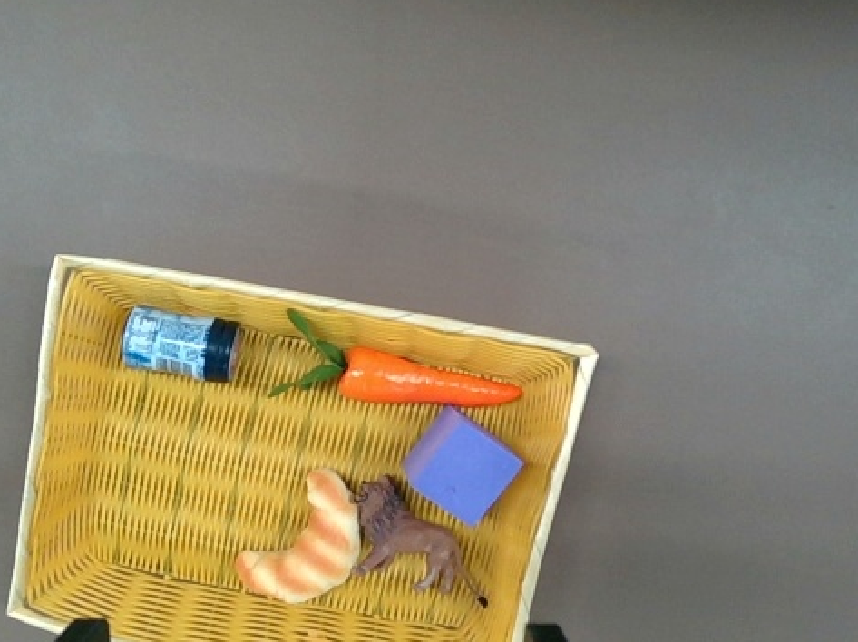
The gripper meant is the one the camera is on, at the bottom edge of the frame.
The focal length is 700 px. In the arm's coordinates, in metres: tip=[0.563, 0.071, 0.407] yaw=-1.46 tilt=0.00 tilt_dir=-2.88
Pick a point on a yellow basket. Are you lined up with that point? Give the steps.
Yellow basket: pixel (162, 476)
Where the gripper would land: (352, 398)
Offset right in the picture ≈ -0.156 m
Offset up in the picture ≈ -0.063 m
Picture right, in the arm's axes = (cos(yaw), sin(yaw)) = (cos(-1.46), sin(-1.46)) = (0.111, -0.994)
Picture up, in the arm's axes = (-sin(yaw), cos(yaw)) = (0.994, 0.111)
Move = offset right · picture right + offset up · picture up = -0.156 · (0.111, -0.994) + (-0.063) · (0.994, 0.111) = (-0.080, 0.148) m
Target = tip + move = (0.563, 0.071) + (-0.080, 0.148) = (0.483, 0.219) m
Distance to move = √((-0.080)² + 0.148²) = 0.168 m
Lined up (within 0.02 m)? 0.168 ≥ 0.02, so no
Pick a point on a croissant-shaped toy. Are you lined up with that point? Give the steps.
Croissant-shaped toy: pixel (296, 575)
Where the gripper would land: (352, 398)
Offset right in the picture ≈ -0.045 m
Offset up in the picture ≈ -0.135 m
Picture right, in the arm's axes = (cos(yaw), sin(yaw)) = (cos(-1.46), sin(-1.46)) = (0.111, -0.994)
Picture up, in the arm's axes = (-sin(yaw), cos(yaw)) = (0.994, 0.111)
Move = offset right · picture right + offset up · picture up = -0.045 · (0.111, -0.994) + (-0.135) · (0.994, 0.111) = (-0.139, 0.030) m
Target = tip + move = (0.563, 0.071) + (-0.139, 0.030) = (0.424, 0.101) m
Distance to move = √((-0.139)² + 0.030²) = 0.142 m
Lined up (within 0.02 m)? 0.142 ≥ 0.02, so no
